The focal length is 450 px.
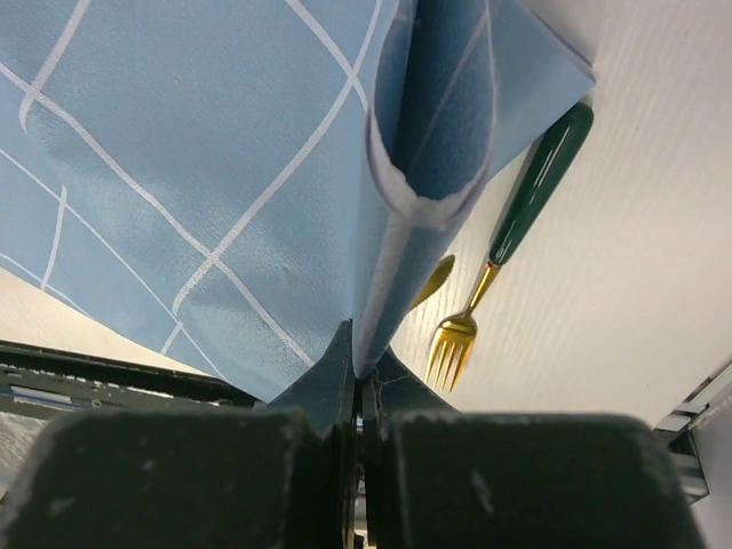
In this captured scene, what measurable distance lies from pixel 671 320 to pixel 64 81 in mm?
315

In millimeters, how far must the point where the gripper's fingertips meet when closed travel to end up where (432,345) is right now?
146

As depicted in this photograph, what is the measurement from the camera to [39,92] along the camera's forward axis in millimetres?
192

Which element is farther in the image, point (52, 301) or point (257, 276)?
point (52, 301)

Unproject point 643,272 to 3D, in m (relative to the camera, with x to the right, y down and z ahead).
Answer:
(0.136, -0.002, 0.218)

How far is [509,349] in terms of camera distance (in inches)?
10.93

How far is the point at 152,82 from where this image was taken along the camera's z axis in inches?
7.23

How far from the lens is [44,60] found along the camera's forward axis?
18.4cm

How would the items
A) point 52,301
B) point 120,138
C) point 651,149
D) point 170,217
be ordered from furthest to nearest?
point 52,301
point 170,217
point 120,138
point 651,149

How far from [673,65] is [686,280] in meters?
0.111

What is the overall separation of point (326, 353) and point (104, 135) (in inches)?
6.45

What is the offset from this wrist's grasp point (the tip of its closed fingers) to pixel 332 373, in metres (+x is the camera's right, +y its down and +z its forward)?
(-0.006, 0.004, -0.052)

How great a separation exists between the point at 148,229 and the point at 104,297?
0.085m

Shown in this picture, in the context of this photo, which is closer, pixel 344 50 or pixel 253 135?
pixel 344 50

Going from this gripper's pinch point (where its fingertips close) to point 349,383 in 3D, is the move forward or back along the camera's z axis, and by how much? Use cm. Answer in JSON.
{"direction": "back", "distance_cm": 5.8}

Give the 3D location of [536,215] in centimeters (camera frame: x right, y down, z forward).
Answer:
(7.6, -2.7, 19.7)

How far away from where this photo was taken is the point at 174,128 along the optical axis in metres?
0.194

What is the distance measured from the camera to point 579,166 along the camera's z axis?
18.5cm

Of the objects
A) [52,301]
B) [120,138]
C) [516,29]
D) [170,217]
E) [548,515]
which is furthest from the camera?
[52,301]

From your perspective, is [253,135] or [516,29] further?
[253,135]

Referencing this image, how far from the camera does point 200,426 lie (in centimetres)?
3.3

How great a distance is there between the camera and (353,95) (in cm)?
17.0

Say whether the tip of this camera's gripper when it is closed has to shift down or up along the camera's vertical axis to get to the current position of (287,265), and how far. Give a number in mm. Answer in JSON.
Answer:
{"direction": "up", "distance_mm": 22}

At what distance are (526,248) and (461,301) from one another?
51 mm

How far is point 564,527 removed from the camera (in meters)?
0.029

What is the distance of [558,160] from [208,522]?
18.1 centimetres

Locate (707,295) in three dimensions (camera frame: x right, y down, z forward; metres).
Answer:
(0.171, 0.010, 0.221)
